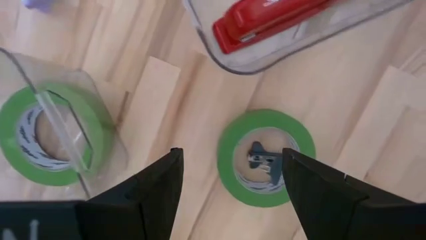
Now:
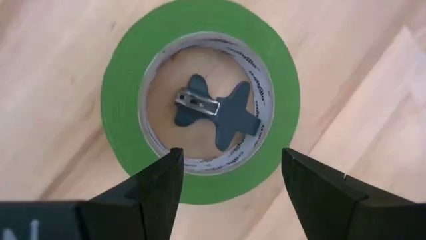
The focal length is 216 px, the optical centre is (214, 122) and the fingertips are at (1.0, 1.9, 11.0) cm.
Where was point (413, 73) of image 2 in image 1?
[405, 95]
